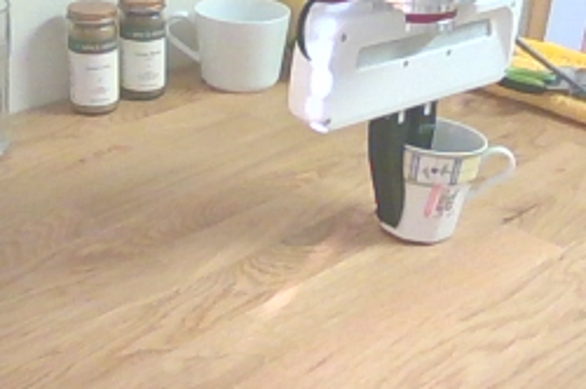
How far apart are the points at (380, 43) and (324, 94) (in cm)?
5.7
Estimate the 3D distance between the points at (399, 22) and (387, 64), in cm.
2.9
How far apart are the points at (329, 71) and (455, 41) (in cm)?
12.2
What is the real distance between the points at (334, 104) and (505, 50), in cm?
17.4
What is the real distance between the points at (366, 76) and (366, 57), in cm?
1.2
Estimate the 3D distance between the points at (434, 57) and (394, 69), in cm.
4.0
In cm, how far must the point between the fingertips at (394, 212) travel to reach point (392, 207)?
1.7
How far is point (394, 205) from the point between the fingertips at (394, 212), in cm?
2.1
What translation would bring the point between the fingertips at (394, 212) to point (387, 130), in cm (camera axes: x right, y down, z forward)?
-1.3, -6.2, -4.8
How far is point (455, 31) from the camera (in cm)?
64.9
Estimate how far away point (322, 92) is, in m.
0.584
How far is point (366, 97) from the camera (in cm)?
61.0
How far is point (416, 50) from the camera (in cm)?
62.6
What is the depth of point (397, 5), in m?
0.604
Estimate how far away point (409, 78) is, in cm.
63.1
